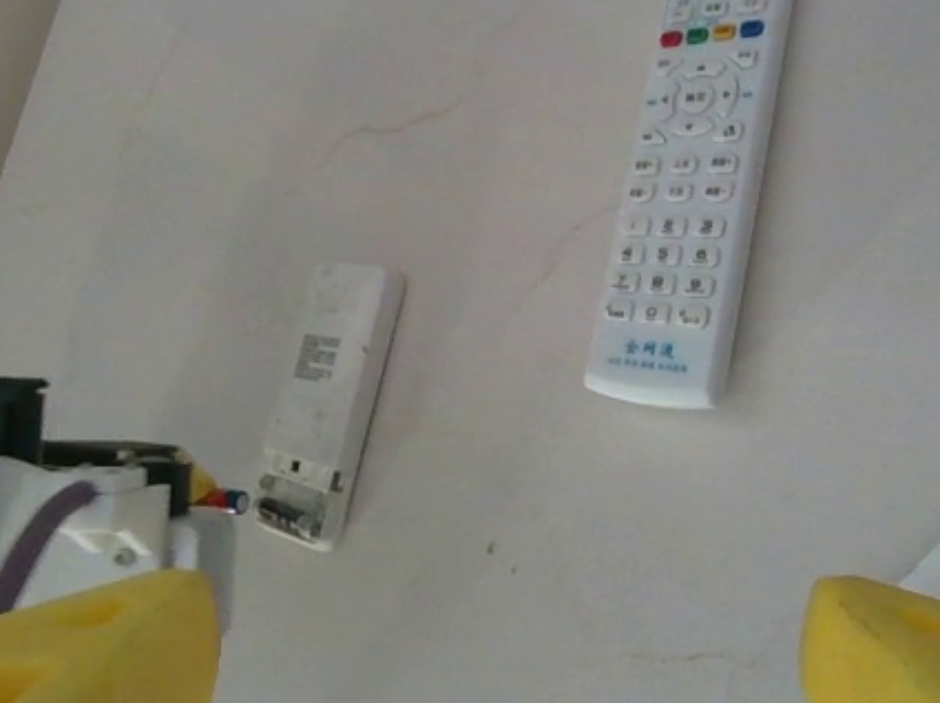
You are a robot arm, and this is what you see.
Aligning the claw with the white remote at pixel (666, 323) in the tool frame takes 5 cm right and 7 cm down.
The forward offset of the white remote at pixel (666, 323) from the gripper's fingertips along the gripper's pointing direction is 19 cm.
